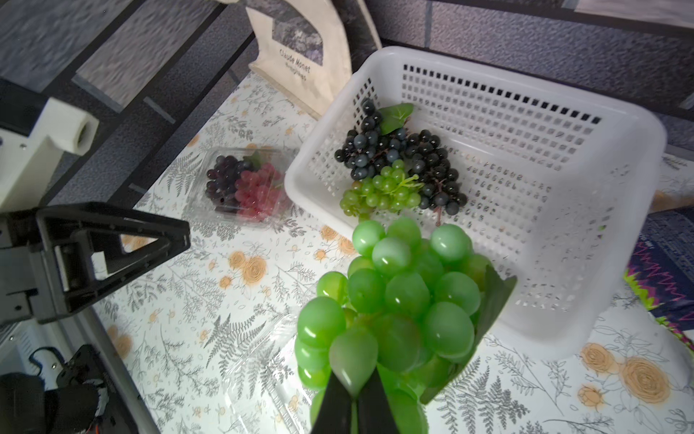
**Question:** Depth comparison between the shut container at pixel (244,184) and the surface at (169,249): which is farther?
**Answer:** the shut container at pixel (244,184)

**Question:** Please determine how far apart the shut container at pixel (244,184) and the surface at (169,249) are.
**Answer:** about 215 millimetres

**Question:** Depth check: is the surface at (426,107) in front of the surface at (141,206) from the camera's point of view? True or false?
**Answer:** true

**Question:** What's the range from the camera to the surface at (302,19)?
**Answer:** about 381 millimetres

